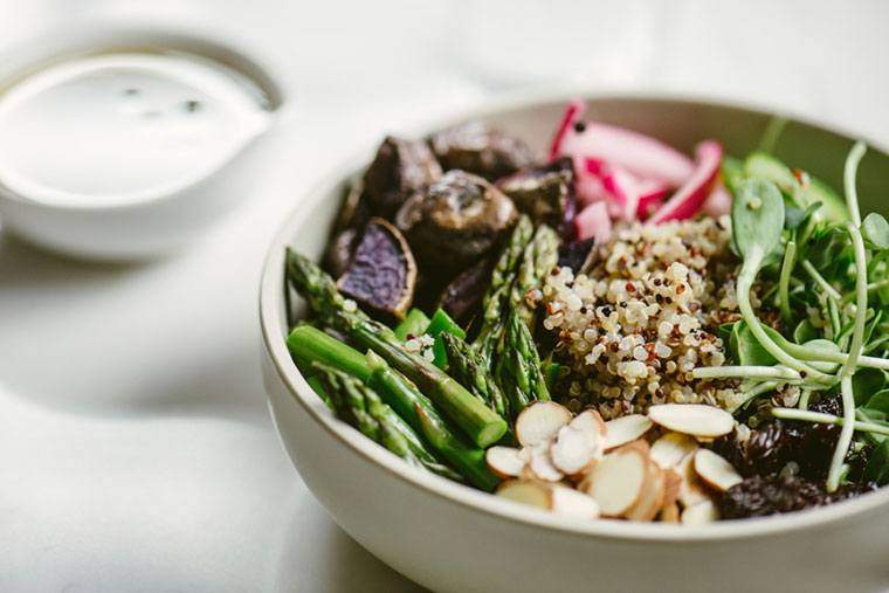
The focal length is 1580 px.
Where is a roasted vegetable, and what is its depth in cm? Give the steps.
Position in the image: (456, 220)
Opposite edges: (406, 235), (511, 202)
Size in the image = √((511 - 406)² + (235 - 202)²) = 110 px
True size ≈ 2.8 cm
Depth = focal length × true size / size in the image = 1580 × 2.8 / 110 = 40.2 cm
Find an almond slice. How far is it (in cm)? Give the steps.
Position in the image: (693, 419)
Opposite edges: (648, 412), (734, 425)
Size in the image = √((734 - 648)² + (425 - 412)²) = 87 px
True size ≈ 1.9 cm
Depth = focal length × true size / size in the image = 1580 × 1.9 / 87 = 34.5 cm
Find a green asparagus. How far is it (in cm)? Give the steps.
Position in the image: (394, 351)
Opposite edges: (287, 262), (500, 438)
Size in the image = √((500 - 287)² + (438 - 262)²) = 276 px
True size ≈ 6.4 cm
Depth = focal length × true size / size in the image = 1580 × 6.4 / 276 = 36.6 cm
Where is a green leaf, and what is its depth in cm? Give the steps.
Position in the image: (757, 218)
Opposite edges: (757, 263), (758, 178)
Size in the image = √((758 - 757)² + (263 - 178)²) = 85 px
True size ≈ 2.0 cm
Depth = focal length × true size / size in the image = 1580 × 2.0 / 85 = 37.2 cm
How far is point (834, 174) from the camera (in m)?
0.43
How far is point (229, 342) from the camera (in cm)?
43.4
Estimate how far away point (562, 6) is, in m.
0.52
